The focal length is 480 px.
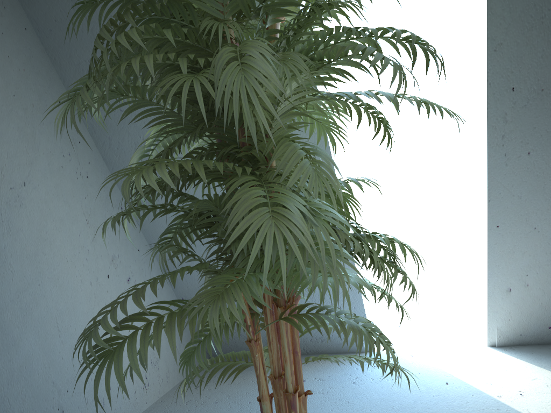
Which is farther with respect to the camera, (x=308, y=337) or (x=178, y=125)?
(x=308, y=337)

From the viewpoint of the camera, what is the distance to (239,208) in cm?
81

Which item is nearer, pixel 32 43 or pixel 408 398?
pixel 32 43

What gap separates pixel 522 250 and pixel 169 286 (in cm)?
194

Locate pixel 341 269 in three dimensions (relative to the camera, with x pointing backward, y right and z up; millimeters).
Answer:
(-816, 114, -107)

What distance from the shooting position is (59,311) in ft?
6.43

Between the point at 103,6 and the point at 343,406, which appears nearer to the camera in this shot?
the point at 103,6

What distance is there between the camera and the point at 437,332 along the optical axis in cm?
310

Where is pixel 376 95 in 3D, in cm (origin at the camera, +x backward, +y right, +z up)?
(-120, 25, 28)

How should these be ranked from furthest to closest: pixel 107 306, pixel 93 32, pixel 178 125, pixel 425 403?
1. pixel 425 403
2. pixel 93 32
3. pixel 178 125
4. pixel 107 306

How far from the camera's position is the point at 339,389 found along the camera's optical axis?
7.96ft

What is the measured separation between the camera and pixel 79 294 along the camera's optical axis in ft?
6.85

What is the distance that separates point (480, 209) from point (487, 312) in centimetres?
62

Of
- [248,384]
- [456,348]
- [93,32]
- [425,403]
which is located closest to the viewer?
[93,32]

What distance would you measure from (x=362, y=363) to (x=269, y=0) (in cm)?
102

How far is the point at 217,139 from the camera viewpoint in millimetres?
1239

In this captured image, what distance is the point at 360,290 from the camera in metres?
0.92

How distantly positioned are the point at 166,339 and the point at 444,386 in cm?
152

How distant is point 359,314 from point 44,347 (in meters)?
1.69

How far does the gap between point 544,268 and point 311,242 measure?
2.11 m

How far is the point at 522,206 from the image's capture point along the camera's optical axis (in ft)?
7.26

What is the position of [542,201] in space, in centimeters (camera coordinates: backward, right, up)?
(-218, 122, 2)

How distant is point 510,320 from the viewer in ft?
8.75
